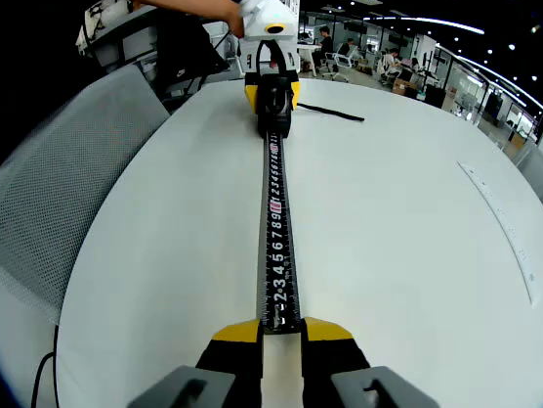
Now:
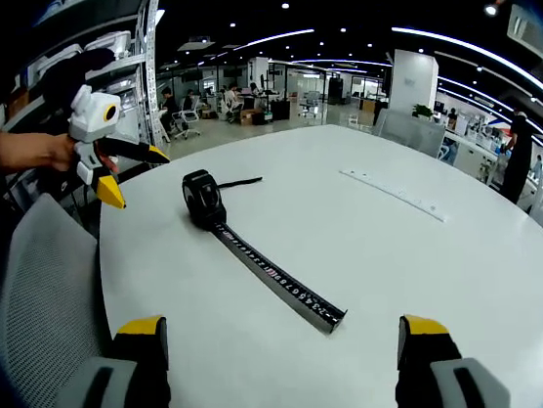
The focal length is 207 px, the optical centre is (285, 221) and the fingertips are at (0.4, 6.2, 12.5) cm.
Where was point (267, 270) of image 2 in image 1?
[273, 201]
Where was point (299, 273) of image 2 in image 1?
[304, 226]
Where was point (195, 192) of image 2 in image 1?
[264, 92]
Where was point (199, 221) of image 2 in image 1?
[260, 126]
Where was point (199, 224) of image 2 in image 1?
[259, 129]
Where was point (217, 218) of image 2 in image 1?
[276, 128]
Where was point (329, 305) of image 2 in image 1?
[293, 295]
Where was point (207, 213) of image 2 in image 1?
[267, 119]
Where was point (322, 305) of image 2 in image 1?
[287, 289]
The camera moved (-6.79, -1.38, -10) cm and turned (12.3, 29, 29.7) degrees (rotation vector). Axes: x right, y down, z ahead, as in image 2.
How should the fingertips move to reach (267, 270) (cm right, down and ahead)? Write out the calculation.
Same point in image 1: (273, 201)
Lens distortion: small
Without the rotation = (273, 201) rotated by (-12.3, -29, -29.7) degrees = (161, 286)
Shift in x = 161 - 267 = -106 px
Pixels from centre = 161 - 285 = -124 px
Depth = (focal length * move right - pixels from centre * move ahead) / shift = (207 * (-6.79) - (-124) * (-10)) / (-106) = (-1405.53 - 1240) / (-106) = -2645.53 / (-106) = 25.0 cm
Right of the camera = (x - centre x) * depth / focal length = (267 - 285) * 25.0 / 207 = -2.2 cm
Down from the camera = (y - centre y) * depth / focal length = (270 - 221) * 25.0 / 207 = 5.9 cm
Offset = (right, down, depth) - fingertips = (-2.2, 5.9, 25.0) - (0.4, 6.2, 12.5) = (-2.6, -0.3, 12.5) cm
Between the fingers? no
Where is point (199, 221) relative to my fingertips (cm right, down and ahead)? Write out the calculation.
Same point in image 1: (260, 126)
Lens distortion: small
Without the rotation = (260, 126) rotated by (-12.3, -29, -29.7) degrees = (100, 216)
Shift in x = 100 - 199 = -99 px
Pixels from centre = 100 - 285 = -185 px
Depth = (focal length * move right - pixels from centre * move ahead) / shift = (207 * (-6.79) - (-185) * (-10)) / (-99) = (-1405.53 - 1850) / (-99) = -3255.53 / (-99) = 32.9 cm
Right of the camera ≈ -14.4 cm
Down from the camera ≈ 0.0 cm
Offset = (right, down, depth) - fingertips = (-14.4, 0.0, 32.9) - (0.4, 6.2, 12.5) = (-14.8, -6.2, 20.4) cm
Between the fingers? no
